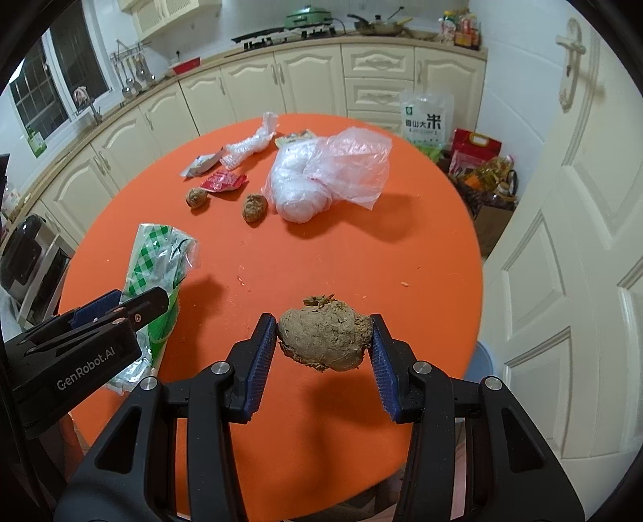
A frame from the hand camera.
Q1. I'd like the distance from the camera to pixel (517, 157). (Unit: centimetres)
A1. 71.4 cm

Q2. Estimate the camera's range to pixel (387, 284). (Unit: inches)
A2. 7.1 in

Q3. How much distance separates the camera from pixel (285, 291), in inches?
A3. 7.4 in

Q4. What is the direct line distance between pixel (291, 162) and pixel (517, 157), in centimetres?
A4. 103.0 cm

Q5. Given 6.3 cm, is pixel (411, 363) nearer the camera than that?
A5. No

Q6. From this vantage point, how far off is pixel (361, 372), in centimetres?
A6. 14.4 cm

